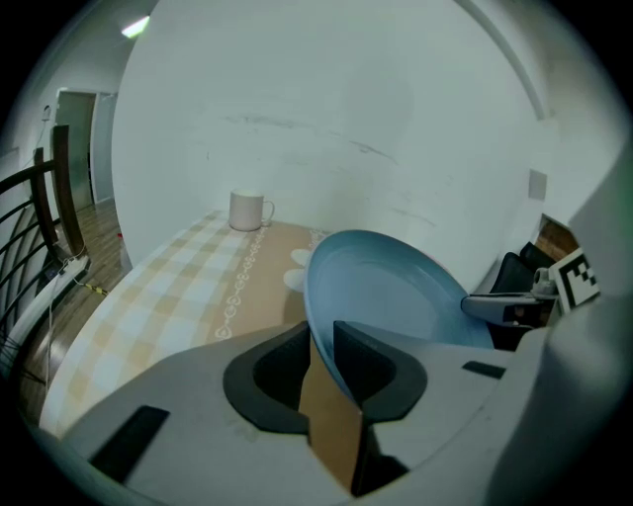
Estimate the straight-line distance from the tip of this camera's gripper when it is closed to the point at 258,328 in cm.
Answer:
11.0

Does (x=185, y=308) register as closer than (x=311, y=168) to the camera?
Yes

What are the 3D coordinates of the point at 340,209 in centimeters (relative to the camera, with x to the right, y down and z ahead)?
(6.7, -13.6, 46.6)

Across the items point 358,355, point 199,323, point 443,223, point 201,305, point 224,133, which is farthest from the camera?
point 443,223

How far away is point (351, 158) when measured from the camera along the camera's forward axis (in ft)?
1.285

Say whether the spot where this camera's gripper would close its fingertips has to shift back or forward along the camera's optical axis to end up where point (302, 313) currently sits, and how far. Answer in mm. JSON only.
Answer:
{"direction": "forward", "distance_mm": 94}

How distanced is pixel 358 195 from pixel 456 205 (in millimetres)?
475

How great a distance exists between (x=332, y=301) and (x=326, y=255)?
0.158 ft

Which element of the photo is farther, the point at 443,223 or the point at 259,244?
the point at 443,223

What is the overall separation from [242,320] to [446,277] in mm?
292

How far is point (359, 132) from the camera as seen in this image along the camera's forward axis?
13.99 inches

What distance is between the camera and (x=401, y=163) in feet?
1.337

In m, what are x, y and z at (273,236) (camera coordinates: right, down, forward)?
(-0.119, -0.037, 0.370)

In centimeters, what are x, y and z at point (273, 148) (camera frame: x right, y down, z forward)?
(-12.9, -28.5, 35.6)

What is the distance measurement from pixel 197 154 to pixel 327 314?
54.4 cm

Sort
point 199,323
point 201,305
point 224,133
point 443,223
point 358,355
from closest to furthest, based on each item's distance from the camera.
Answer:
point 358,355 → point 199,323 → point 201,305 → point 224,133 → point 443,223

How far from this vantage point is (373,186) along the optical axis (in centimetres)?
43.9

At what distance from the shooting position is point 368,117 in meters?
0.331

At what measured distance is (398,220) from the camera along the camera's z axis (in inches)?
20.04

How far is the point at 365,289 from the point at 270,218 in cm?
37.9

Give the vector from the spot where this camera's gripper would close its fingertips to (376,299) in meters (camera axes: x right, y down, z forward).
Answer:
(0.055, 0.001, 0.046)

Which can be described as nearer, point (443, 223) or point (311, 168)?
point (311, 168)

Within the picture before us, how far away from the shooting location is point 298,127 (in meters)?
0.336

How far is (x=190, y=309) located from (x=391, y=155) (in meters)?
0.594

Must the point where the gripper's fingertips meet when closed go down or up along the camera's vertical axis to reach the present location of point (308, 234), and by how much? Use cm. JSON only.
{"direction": "up", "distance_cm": 10.2}

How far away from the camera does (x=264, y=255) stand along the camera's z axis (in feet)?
0.968

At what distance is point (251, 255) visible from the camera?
0.929 feet
